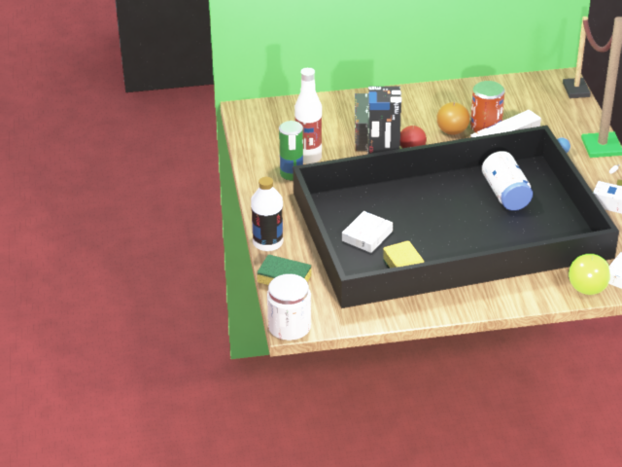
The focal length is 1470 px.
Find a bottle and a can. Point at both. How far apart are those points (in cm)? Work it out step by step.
Bottle: at (309, 117), depth: about 328.5 cm
Can: at (487, 105), depth: about 338.9 cm
Gap across the image: about 41.3 cm
Depth gap = 338.9 - 328.5 = 10.4 cm
Total distance = sqrt(gap across the image^2 + depth gap^2) = sqrt(41.3^2 + 10.4^2) = 42.6 cm
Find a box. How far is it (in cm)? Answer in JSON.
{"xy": [367, 232], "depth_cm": 312.8}
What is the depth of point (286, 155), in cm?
326.8
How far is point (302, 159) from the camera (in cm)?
329.5
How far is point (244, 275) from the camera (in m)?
3.925
